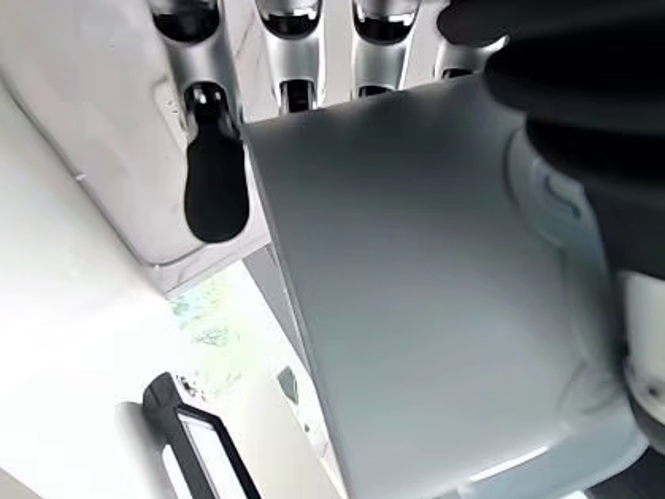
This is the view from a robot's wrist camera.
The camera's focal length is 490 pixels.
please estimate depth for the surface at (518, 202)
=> 8.4 centimetres
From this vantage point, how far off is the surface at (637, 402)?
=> 8.9 centimetres
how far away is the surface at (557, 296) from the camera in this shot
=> 8.4 centimetres
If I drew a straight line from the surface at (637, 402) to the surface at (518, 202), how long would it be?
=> 4.4 centimetres
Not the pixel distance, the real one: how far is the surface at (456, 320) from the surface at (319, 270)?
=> 2.6 centimetres
